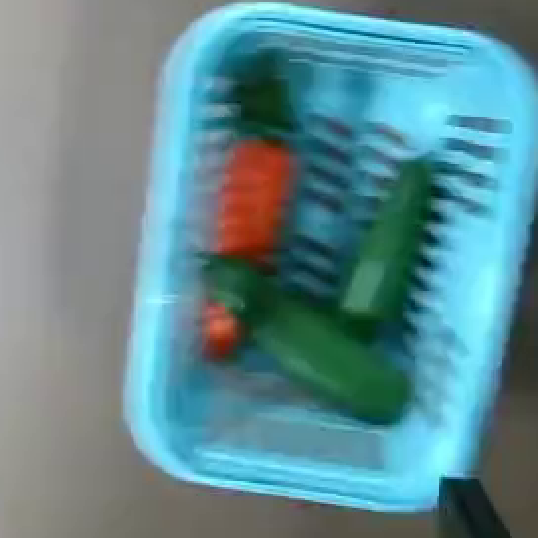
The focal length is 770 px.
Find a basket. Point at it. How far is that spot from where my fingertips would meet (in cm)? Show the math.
Where the fingertips would meet: pixel (217, 483), depth ~ 15.6 cm
Basket: pixel (386, 91), depth ~ 55.6 cm
Forward = object depth - fingertip depth = 55.6 - 15.6 = 40.0 cm
Right of the fingertips ~ 10.1 cm
Down from the fingertips ~ -14.4 cm
Total distance = sqrt(forward**2 + right**2 + down**2) = sqrt(40.0**2 + 10.1**2 + (-14.4)**2) = 43.7 cm
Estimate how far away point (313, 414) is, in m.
0.520
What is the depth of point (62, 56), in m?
0.564
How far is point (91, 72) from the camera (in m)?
0.565
